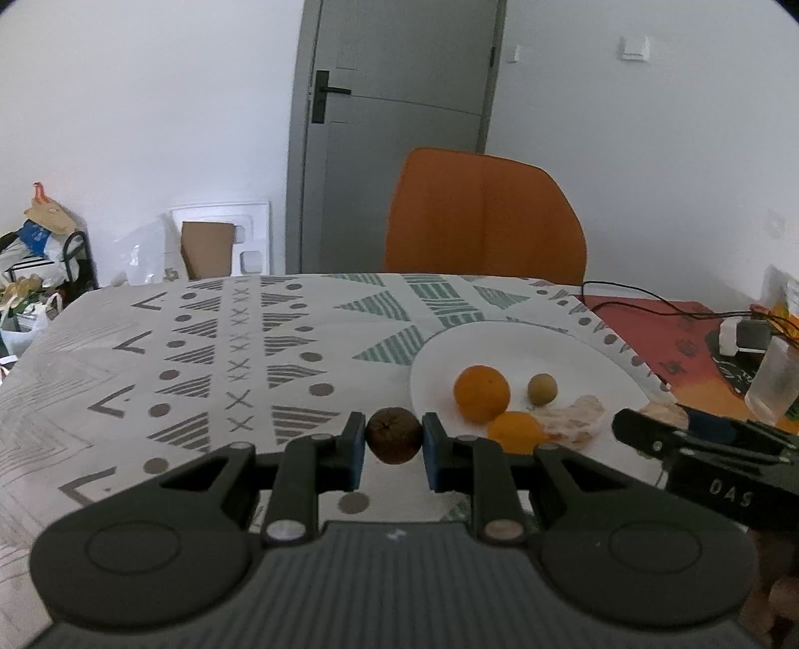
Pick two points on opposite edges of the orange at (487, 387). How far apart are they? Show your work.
Physical size ≈ 4.0 cm
Opposite edges: (459, 408), (503, 376)
Apparent size = sqrt((503 - 459)^2 + (408 - 376)^2) = 54 px
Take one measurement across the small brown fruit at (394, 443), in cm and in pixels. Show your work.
Physical size ≈ 2.2 cm
Opposite edges: (394, 407), (394, 464)
Apparent size = 464 - 407 = 57 px
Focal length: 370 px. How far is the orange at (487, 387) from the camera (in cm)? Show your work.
Depth = focal length * physical size / apparent size = 370 * 4.0 / 54 = 27.4 cm
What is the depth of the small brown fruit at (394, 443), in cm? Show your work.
Depth = focal length * physical size / apparent size = 370 * 2.2 / 57 = 14.3 cm
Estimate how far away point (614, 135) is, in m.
0.854
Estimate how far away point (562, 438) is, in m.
0.241
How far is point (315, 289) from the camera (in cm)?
42.3
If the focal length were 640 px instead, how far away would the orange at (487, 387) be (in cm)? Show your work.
Depth = focal length * physical size / apparent size = 640 * 4.0 / 54 = 47.4 cm
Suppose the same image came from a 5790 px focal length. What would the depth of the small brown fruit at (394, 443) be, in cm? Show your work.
Depth = focal length * physical size / apparent size = 5790 * 2.2 / 57 = 223.5 cm
